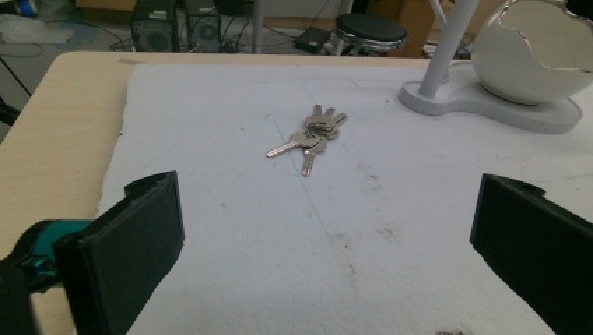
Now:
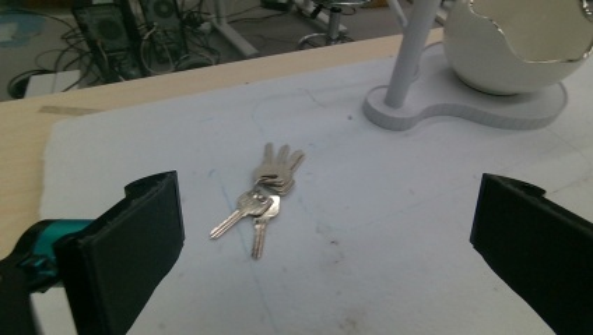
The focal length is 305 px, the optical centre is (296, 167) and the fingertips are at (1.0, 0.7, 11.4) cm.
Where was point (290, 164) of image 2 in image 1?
[336, 120]
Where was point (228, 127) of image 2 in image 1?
[282, 89]
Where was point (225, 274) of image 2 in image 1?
[279, 181]
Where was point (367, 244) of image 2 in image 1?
[401, 183]
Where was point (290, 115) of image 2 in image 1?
[335, 90]
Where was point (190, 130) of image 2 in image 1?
[249, 86]
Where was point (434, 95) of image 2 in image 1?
[461, 94]
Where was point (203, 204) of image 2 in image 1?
[260, 134]
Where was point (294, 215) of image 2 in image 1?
[339, 154]
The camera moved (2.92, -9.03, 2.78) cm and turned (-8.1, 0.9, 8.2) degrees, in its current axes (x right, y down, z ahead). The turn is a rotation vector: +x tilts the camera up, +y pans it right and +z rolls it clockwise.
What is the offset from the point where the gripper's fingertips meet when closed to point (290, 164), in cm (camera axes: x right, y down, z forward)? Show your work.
In image 1: (336, 120)
Lens distortion: small
With the camera's turn undone = (336, 120) rotated by (8.1, -0.9, -8.2) degrees = (322, 70)
Parallax in y = 70 − 164 = -94 px
Pixels from centre = 70 − 167 = -97 px
Depth = (focal length × move down − pixels from centre × move ahead) ÷ parallax = (305 × (-9.03) − (-97) × 2.78) ÷ (-94) = (-2754.15 − (-269.66)) ÷ (-94) = -2484.49 ÷ (-94) = 26.4 cm
Right of the camera = (x − centre x) × depth ÷ focal length = (290 − 296) × 26.4 ÷ 305 = -0.5 cm
Down from the camera = (y − centre y) × depth ÷ focal length = (164 − 167) × 26.4 ÷ 305 = -0.3 cm
Offset = (right, down, depth) − fingertips = (-0.5, -0.3, 26.4) − (1.0, 0.7, 11.4) = (-1.5, -1.0, 15.0) cm
Between the fingers? no
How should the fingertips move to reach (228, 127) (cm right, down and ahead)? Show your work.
In image 1: (282, 89)
Lens distortion: small
With the camera's turn undone = (282, 89) rotated by (8.1, -0.9, -8.2) degrees = (262, 44)
Parallax in y = 44 − 127 = -83 px
Pixels from centre = 44 − 167 = -123 px
Depth = (focal length × move down − pixels from centre × move ahead) ÷ parallax = (305 × (-9.03) − (-123) × 2.78) ÷ (-83) = (-2754.15 − (-341.94)) ÷ (-83) = -2412.21 ÷ (-83) = 29.1 cm
Right of the camera = (x − centre x) × depth ÷ focal length = (228 − 296) × 29.1 ÷ 305 = -6.5 cm
Down from the camera = (y − centre y) × depth ÷ focal length = (127 − 167) × 29.1 ÷ 305 = -3.8 cm
Offset = (right, down, depth) − fingertips = (-6.5, -3.8, 29.1) − (1.0, 0.7, 11.4) = (-7.5, -4.5, 17.7) cm
Between the fingers? no
